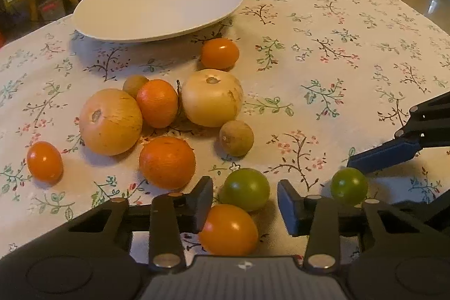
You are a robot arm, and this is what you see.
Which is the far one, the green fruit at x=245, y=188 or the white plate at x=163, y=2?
the white plate

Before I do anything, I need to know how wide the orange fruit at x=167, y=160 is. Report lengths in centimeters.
~4 cm

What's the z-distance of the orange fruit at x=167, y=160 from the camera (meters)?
~0.16 m

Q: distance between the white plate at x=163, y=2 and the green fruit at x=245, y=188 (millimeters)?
~296 mm

